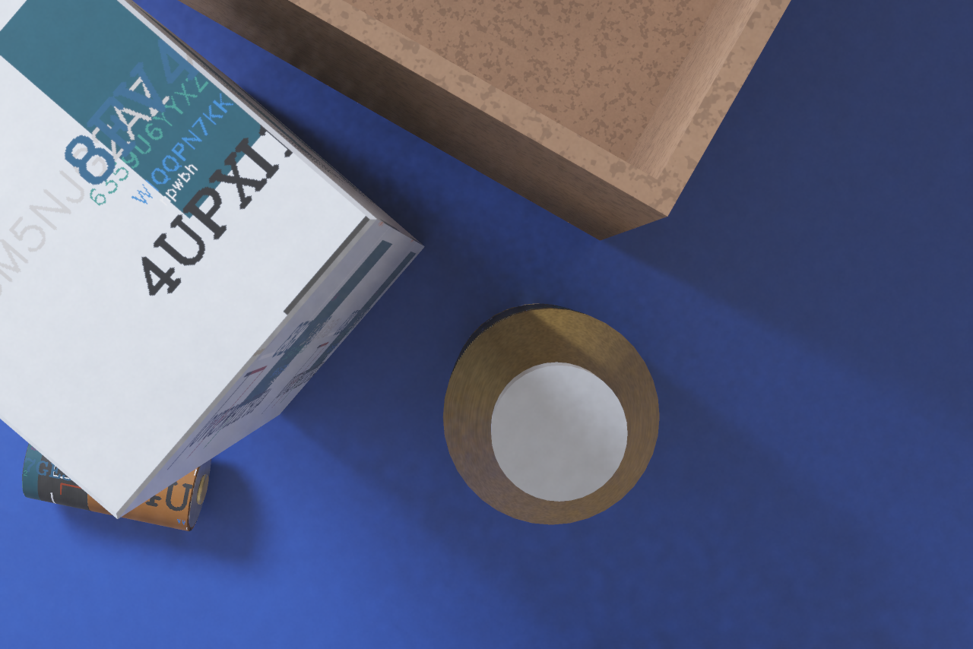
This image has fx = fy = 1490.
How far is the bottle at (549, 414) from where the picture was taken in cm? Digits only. 32.8
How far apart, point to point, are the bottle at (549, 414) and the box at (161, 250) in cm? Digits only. 10.6
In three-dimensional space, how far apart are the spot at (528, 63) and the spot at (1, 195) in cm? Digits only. 22.8
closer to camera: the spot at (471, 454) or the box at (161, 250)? box at (161, 250)
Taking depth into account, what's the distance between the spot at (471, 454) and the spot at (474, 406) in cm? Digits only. 1.2
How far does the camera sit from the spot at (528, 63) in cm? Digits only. 45.3
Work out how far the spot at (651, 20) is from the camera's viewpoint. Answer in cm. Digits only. 45.3
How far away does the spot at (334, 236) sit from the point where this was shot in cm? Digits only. 25.5
